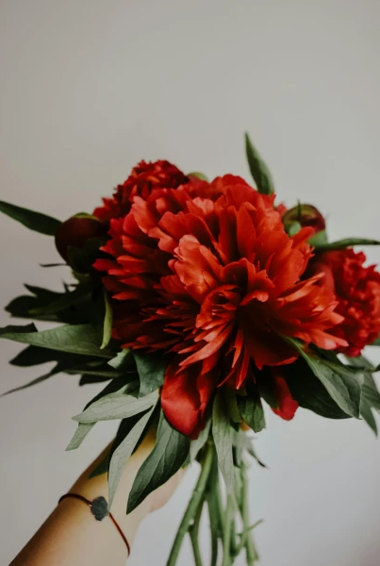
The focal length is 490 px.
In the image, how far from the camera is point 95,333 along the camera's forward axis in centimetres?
46

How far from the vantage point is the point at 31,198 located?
2.48 feet

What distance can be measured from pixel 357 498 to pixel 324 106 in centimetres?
64

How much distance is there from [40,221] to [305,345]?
31 centimetres

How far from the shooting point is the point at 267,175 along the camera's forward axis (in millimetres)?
544

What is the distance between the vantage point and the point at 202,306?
1.29 ft

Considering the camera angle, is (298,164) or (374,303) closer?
(374,303)

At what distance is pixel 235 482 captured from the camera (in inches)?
21.8

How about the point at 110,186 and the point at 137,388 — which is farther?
the point at 110,186

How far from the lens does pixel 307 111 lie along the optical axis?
780 mm

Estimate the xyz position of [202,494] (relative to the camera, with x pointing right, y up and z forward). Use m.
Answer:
(0.01, -0.24, 0.55)

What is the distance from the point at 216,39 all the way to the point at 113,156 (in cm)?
24

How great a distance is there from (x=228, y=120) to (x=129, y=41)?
190 millimetres

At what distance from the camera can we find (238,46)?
77cm

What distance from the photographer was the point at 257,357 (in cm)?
41

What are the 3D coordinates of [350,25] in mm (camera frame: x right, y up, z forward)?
(255, 409, 775)

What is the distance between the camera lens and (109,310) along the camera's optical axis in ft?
1.48

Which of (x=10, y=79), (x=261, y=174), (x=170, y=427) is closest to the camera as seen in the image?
(x=170, y=427)

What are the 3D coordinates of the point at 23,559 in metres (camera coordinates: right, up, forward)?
(-0.14, -0.24, 0.43)

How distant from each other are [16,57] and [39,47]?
36mm

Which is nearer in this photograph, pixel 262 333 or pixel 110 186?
pixel 262 333

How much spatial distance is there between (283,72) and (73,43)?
325 mm

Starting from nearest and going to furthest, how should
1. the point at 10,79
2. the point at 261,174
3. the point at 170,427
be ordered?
the point at 170,427
the point at 261,174
the point at 10,79
